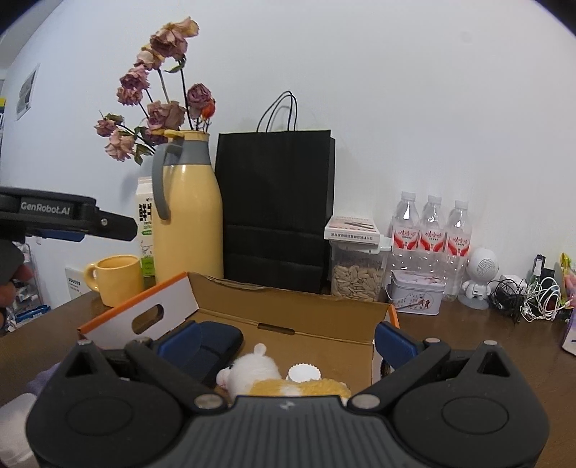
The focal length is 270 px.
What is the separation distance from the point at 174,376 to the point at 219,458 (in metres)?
0.034

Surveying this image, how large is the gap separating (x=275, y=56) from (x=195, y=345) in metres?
0.689

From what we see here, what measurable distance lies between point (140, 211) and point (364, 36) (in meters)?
0.678

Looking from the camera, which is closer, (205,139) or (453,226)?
(205,139)

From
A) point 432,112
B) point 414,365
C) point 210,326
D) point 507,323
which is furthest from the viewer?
point 432,112

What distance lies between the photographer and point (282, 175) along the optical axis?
1.651ft

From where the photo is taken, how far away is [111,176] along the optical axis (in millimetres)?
767

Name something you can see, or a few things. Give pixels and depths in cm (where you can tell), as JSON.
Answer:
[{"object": "plush toy", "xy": [259, 370], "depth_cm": 23.8}, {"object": "black paper bag", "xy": [275, 212], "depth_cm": 52.5}, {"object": "dark pouch", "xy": [212, 345], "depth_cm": 30.1}, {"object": "cardboard box", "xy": [288, 306], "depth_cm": 38.5}, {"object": "small white cap", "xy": [304, 372]}, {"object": "yellow flask", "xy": [187, 212], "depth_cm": 42.0}]

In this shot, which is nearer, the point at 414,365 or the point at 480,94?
the point at 414,365

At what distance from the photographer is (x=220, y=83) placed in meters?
0.586

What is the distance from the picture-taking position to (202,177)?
1.420ft

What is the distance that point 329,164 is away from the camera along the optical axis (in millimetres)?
462

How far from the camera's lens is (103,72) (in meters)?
0.669

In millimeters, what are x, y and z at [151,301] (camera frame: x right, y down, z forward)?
(-192, 58, 337)

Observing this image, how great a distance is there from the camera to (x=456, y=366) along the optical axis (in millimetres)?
75

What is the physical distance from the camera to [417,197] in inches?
21.28

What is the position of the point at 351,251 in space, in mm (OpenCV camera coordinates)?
(115, -15, 483)

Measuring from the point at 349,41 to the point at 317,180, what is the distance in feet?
1.280
